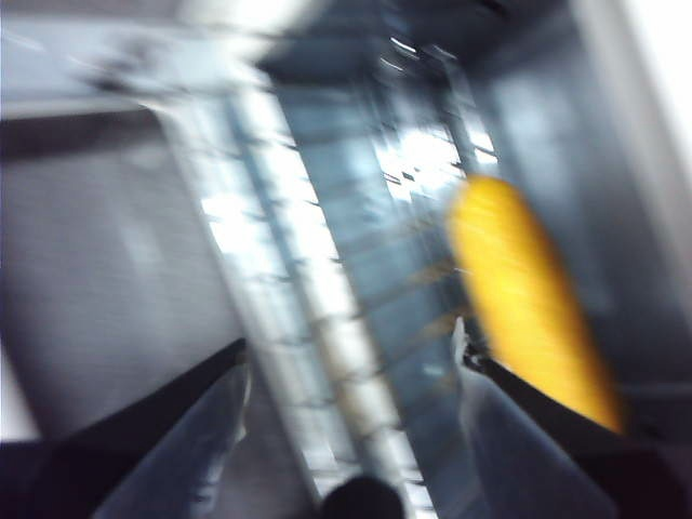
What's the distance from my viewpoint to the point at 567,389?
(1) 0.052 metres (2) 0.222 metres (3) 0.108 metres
(2) 0.222 metres
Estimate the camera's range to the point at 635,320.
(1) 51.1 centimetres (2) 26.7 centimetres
(2) 26.7 centimetres
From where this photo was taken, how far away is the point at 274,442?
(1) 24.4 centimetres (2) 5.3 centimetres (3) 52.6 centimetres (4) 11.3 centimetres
(1) 24.4 centimetres
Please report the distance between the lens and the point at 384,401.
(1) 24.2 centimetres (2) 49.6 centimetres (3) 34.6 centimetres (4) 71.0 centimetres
(1) 24.2 centimetres
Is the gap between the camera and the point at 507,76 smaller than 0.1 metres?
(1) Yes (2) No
(2) No
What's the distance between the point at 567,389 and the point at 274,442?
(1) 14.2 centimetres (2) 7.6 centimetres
(1) 14.2 centimetres
